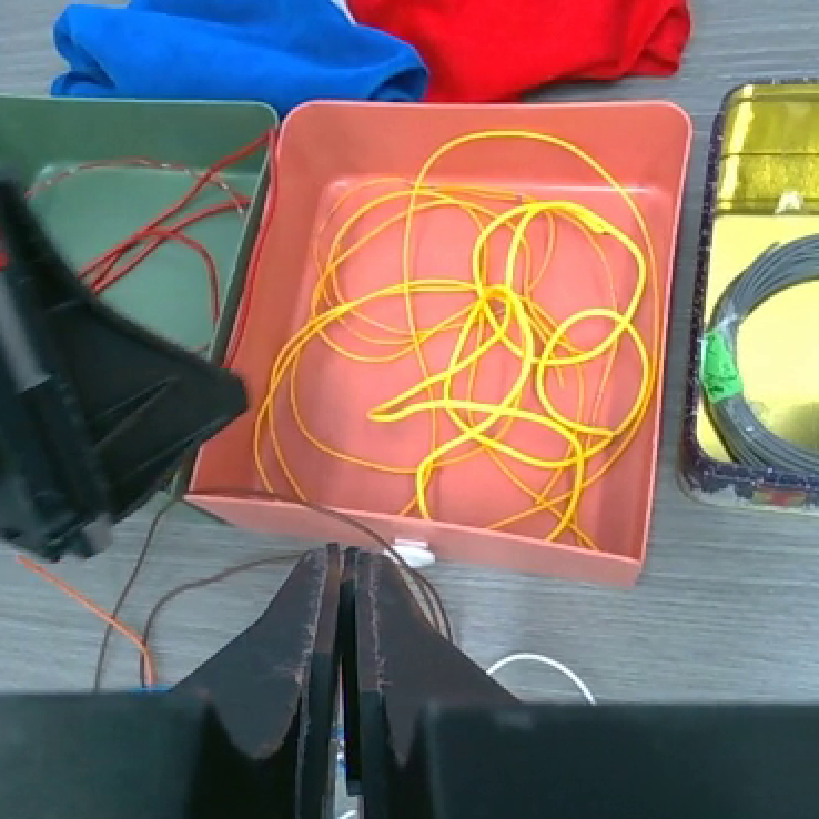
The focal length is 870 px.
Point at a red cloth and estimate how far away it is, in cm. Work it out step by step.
Pixel: (507, 18)
Edge pixels: (362, 22), (689, 22)
Apparent size = 689 − 362 = 327 px
True size ≈ 15.8 cm
Distance from the camera = focal length × true size / apparent size = 870 × 15.8 / 327 = 42.0 cm
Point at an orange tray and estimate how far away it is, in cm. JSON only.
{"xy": [340, 147], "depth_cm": 42.9}
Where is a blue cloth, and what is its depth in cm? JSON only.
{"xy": [236, 25], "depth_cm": 44.8}
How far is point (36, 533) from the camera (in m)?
0.223
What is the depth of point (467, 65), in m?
0.420
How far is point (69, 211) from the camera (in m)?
0.499
